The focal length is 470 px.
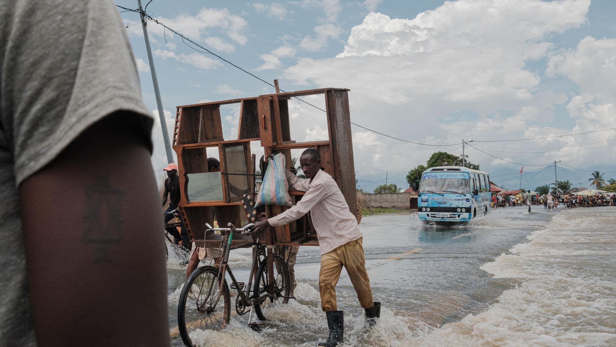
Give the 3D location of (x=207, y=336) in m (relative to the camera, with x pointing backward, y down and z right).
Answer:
(-5.00, 1.72, -1.06)

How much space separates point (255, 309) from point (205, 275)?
1.09 m

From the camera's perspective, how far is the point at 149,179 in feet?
1.68

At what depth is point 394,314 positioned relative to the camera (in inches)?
251

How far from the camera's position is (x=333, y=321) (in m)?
5.06

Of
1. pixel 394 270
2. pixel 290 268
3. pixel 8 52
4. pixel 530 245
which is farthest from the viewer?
pixel 530 245

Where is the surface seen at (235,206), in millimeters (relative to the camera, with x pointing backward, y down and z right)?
(-6949, 481, -1054)

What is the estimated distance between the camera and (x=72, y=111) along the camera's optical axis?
0.45 m

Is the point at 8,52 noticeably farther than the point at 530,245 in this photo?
No

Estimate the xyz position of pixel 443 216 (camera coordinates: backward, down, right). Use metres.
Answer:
(-19.44, 1.75, 5.56)

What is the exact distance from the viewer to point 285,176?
5539 mm

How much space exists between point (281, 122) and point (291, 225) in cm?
125

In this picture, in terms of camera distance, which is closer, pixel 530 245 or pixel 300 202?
pixel 300 202

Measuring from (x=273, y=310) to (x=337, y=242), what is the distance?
169cm

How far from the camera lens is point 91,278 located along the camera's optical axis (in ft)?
1.49

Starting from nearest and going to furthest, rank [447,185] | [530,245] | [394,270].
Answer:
[394,270] → [530,245] → [447,185]

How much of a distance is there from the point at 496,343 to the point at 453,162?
4848cm

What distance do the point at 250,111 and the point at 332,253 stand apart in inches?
78.9

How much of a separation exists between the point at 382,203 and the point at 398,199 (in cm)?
129

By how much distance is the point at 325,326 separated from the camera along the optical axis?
5.83m

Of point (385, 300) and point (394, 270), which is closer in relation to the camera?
point (385, 300)

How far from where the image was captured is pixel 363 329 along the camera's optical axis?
548 centimetres

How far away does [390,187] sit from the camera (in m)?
49.1
